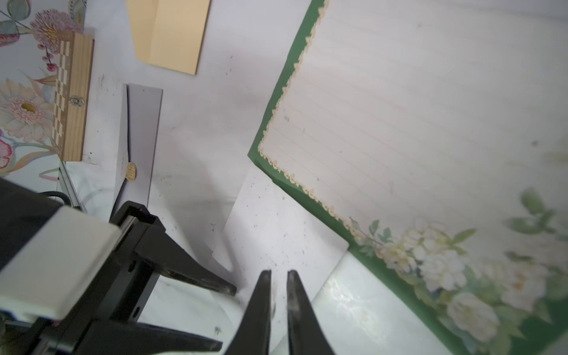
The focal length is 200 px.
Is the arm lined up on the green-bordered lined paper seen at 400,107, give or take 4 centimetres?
No.
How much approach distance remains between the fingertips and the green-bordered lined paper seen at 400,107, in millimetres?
45 millimetres.
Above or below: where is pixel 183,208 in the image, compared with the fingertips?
Above.
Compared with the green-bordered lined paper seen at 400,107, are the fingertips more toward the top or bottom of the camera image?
Bottom.
